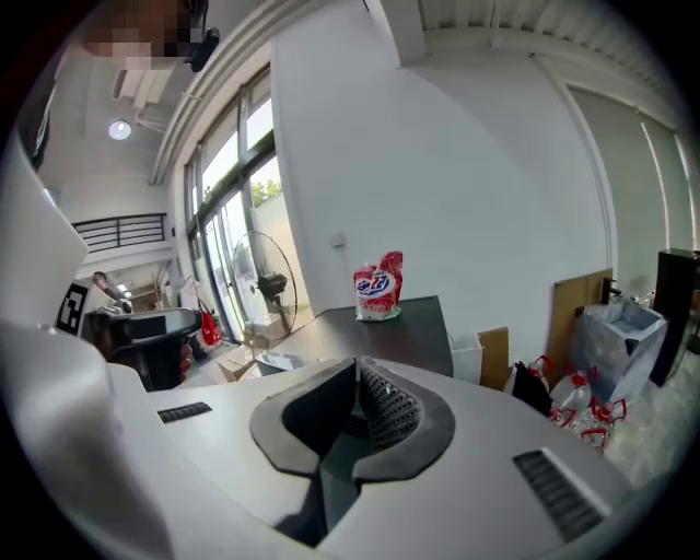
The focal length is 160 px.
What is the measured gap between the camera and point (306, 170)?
1082 mm

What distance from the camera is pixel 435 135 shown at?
2.410 ft

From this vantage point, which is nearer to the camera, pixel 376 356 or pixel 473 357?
pixel 376 356

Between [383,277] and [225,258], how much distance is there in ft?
9.37

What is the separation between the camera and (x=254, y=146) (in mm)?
1554

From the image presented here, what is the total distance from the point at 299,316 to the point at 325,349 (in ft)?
3.83

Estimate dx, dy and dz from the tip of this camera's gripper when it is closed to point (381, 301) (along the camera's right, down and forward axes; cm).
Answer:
(9.3, 2.1, 46.3)

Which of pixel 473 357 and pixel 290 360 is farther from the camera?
pixel 473 357

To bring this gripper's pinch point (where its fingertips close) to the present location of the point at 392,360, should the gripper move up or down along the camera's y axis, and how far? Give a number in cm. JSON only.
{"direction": "down", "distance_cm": 13.2}

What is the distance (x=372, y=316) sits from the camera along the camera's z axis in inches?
23.17

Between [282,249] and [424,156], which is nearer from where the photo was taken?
[424,156]

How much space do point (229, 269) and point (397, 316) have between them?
283.7 centimetres

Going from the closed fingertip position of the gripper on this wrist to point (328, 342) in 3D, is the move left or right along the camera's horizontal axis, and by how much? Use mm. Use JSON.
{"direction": "left", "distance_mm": 86}

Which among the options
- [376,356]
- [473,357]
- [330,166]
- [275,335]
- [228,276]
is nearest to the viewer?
[376,356]

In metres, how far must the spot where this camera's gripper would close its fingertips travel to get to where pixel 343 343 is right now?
0.41

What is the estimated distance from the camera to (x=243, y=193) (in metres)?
1.79

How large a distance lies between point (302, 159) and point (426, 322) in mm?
1375

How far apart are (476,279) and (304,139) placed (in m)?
1.57

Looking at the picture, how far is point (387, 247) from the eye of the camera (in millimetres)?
999

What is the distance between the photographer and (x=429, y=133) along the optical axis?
2.448 ft

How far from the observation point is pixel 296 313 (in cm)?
154.8

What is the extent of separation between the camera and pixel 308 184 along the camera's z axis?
3.613ft

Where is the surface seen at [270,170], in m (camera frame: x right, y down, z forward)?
(-1.035, -1.327, 1.636)

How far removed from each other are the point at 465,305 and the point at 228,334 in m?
4.07

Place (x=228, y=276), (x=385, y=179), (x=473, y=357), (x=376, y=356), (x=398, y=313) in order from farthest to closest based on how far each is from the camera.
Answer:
(x=228, y=276)
(x=385, y=179)
(x=473, y=357)
(x=398, y=313)
(x=376, y=356)

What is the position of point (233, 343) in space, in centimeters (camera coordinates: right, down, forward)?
(-265.3, 137.6, 293.7)

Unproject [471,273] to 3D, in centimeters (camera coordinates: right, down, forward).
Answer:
(66.9, -3.6, 84.5)
